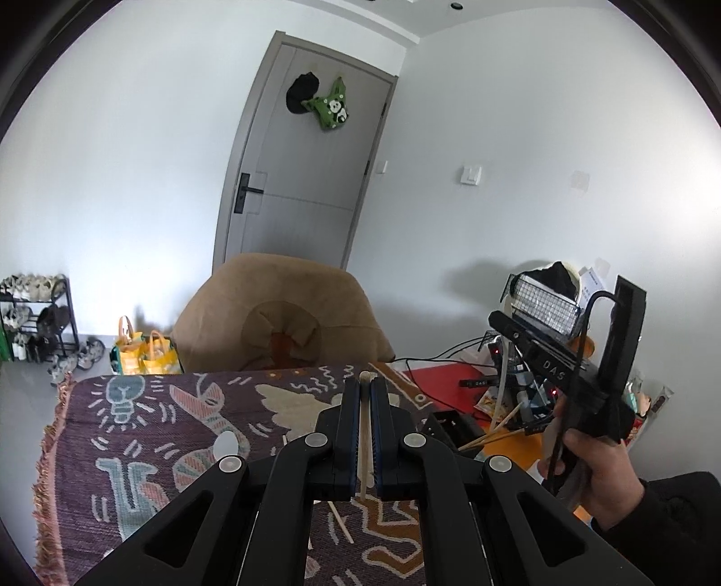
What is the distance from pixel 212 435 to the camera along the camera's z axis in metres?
0.336

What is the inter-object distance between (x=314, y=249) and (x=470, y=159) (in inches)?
43.63

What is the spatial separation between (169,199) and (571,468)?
1750mm

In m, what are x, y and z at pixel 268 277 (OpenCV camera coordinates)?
(-0.245, -0.094, 0.688)

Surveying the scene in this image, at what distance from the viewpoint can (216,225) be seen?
136.3 centimetres

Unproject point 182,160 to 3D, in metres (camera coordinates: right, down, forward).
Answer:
(-0.961, -0.816, 1.083)

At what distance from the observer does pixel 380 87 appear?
1384mm

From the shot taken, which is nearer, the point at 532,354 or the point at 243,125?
the point at 532,354

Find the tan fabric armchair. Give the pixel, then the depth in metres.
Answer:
(280, 310), 0.698 metres

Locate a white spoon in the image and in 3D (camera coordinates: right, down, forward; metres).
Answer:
(225,443), at (-0.194, 0.183, 0.325)

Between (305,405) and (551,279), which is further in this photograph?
(551,279)

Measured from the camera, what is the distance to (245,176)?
1.315m

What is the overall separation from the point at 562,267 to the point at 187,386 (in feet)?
3.000

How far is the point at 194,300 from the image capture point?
60.7 cm

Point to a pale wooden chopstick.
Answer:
(365, 432)

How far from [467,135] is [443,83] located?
45.4cm

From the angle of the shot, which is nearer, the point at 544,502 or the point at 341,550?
the point at 544,502

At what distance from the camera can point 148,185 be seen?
104.0 cm

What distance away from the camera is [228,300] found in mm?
636

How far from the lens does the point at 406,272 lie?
138.4 centimetres
